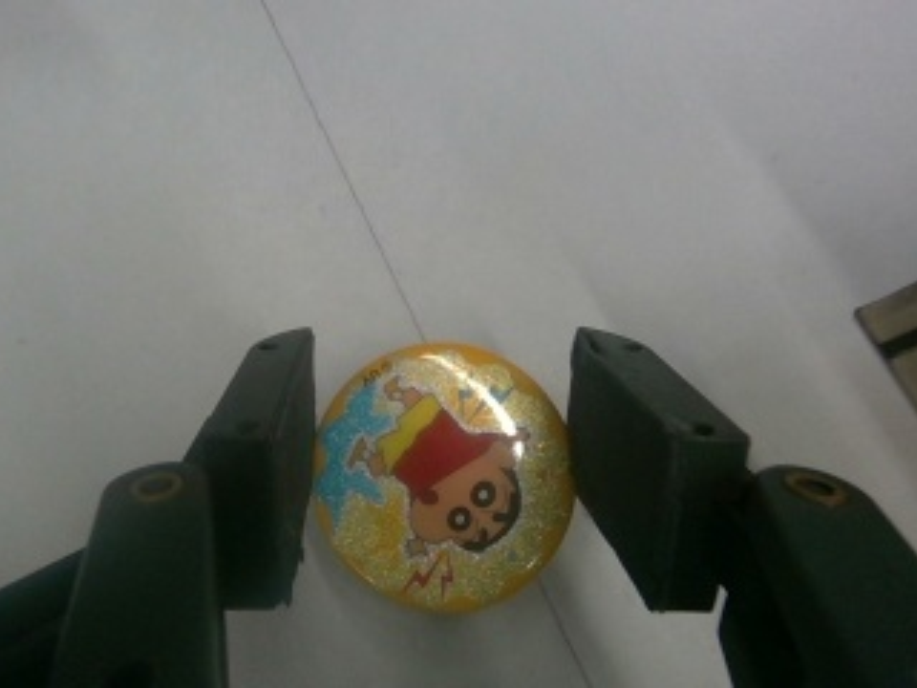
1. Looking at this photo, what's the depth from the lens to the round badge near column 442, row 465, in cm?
About 8.4 centimeters from the camera.
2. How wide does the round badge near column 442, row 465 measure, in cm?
I'd estimate 3.5 centimeters.
